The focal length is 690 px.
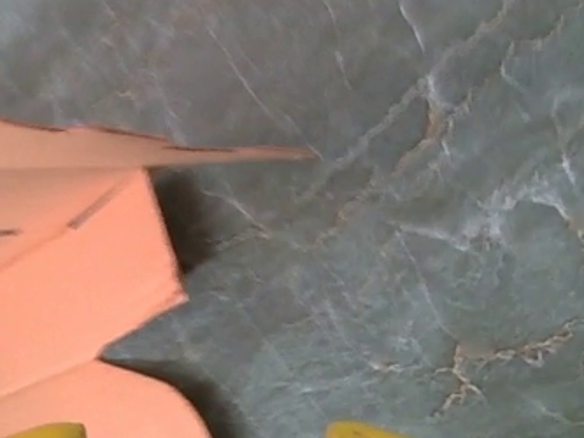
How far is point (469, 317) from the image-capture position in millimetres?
146

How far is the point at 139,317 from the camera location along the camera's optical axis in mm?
184

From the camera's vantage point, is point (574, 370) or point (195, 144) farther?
point (195, 144)

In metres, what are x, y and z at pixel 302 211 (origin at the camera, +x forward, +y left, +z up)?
(0.165, -0.002, 0.002)

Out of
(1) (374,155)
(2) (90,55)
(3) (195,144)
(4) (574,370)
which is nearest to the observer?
(4) (574,370)

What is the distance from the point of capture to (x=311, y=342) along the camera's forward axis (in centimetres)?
16.3

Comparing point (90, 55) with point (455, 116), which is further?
point (90, 55)

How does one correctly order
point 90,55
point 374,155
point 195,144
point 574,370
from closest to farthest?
point 574,370 → point 374,155 → point 195,144 → point 90,55

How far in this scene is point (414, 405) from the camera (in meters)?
0.151

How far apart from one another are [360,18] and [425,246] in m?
0.054

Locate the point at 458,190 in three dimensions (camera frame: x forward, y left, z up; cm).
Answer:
(14.8, -3.4, 0.6)

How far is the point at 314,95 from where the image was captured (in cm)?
16.5

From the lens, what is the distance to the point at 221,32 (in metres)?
0.179

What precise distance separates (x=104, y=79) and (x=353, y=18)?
7.9 cm

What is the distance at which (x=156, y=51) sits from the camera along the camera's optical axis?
18.9 cm

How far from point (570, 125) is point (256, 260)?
0.075 metres

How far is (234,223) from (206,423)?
52 mm

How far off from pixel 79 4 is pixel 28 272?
8.5 cm

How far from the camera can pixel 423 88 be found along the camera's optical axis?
0.153 metres

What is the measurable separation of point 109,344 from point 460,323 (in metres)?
0.098

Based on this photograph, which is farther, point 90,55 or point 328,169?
point 90,55

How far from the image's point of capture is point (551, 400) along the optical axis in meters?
0.138

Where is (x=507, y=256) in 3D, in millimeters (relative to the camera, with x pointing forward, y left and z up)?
(143, -42, -7)
